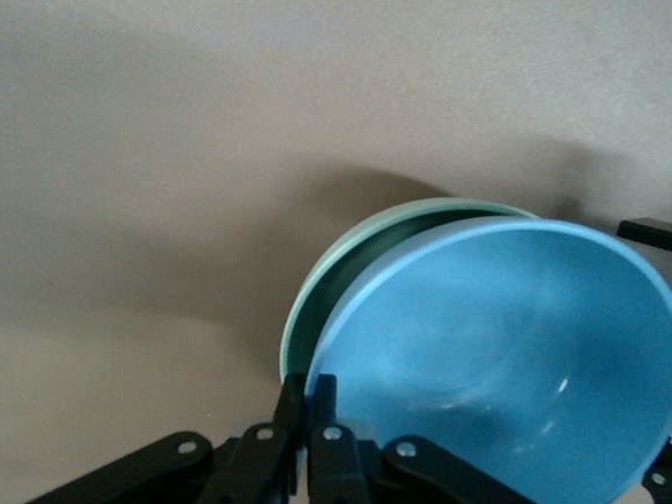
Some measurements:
From where the picture was taken, the spot at (250, 36) is about 18.0 cm away.
The green bowl near (302, 313) sits 17.4 cm from the camera.
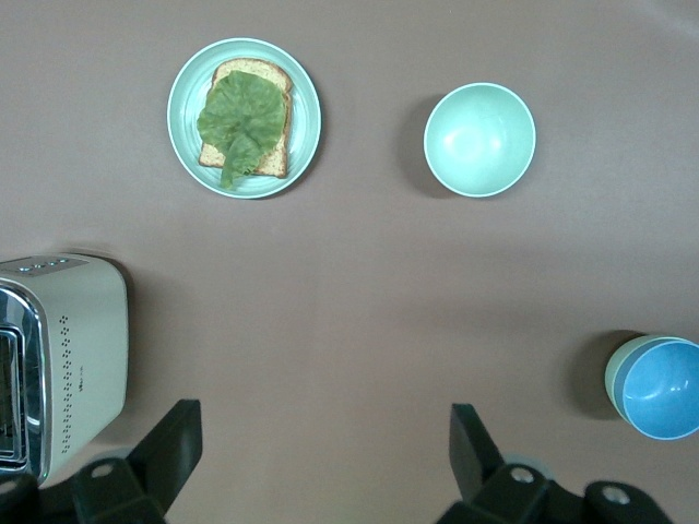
From where the picture was taken, the spot at (118, 343) is about 58.0 cm away.
The green bowl near (615, 370) sits 56.2 cm from the camera.
